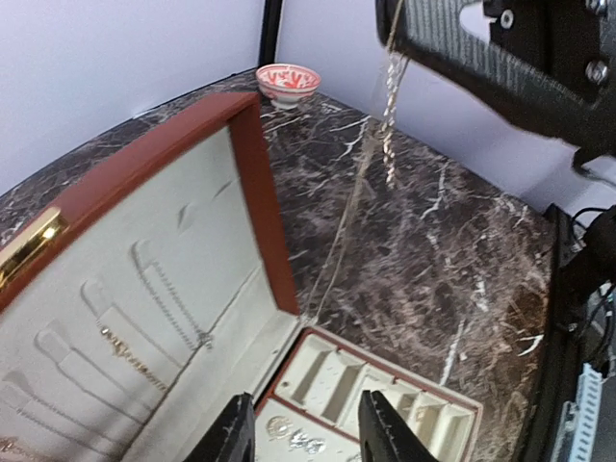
**Question:** So which is further, pixel (56, 150) or pixel (500, 385)?
**Answer:** Pixel (56, 150)

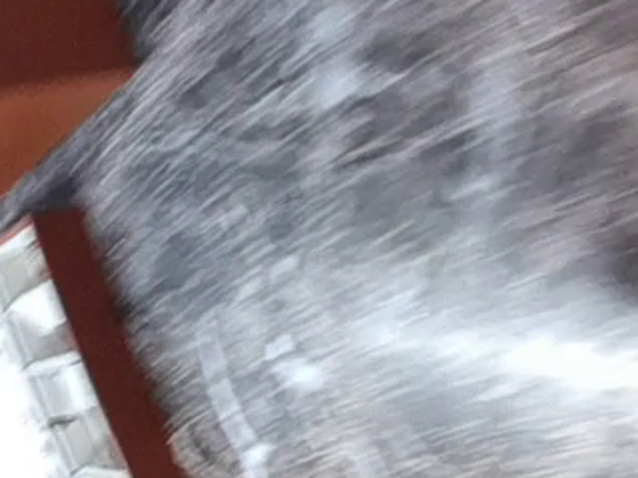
**Question:** So which is further, pixel (535, 78) or pixel (445, 202)?
**Answer:** Pixel (445, 202)

